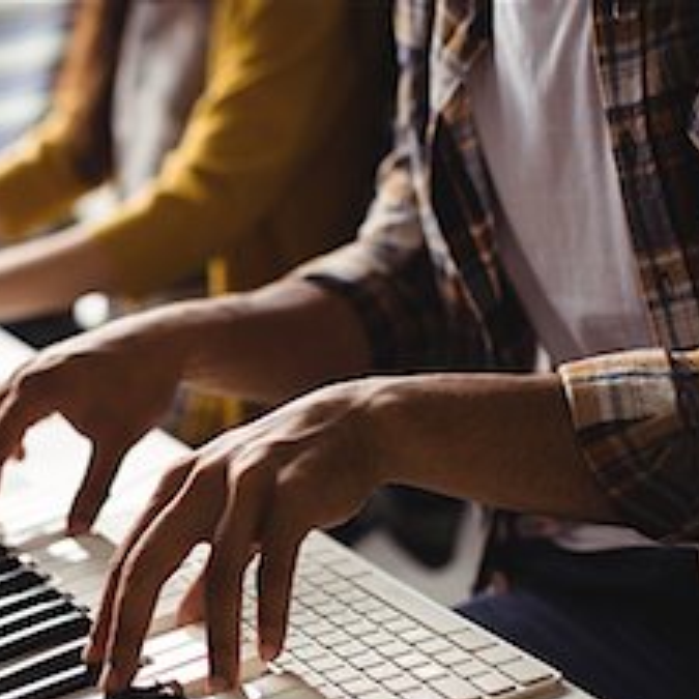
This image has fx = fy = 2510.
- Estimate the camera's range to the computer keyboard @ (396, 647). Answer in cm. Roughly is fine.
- 134 cm
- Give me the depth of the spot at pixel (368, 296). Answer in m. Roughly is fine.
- 1.75 m
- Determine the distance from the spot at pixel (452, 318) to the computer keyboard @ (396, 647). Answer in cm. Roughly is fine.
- 47 cm
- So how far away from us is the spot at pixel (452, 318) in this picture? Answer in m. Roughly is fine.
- 1.76 m
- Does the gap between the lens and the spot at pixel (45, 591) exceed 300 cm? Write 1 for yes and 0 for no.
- 0
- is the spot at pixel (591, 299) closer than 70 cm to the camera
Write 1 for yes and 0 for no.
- 0
